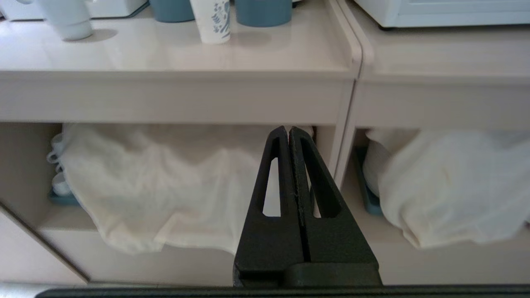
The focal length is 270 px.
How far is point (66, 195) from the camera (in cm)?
80.1
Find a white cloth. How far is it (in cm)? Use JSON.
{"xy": [160, 178], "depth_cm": 71.8}
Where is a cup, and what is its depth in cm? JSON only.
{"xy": [218, 26], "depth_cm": 45.3}
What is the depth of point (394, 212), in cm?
72.5
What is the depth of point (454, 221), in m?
0.694
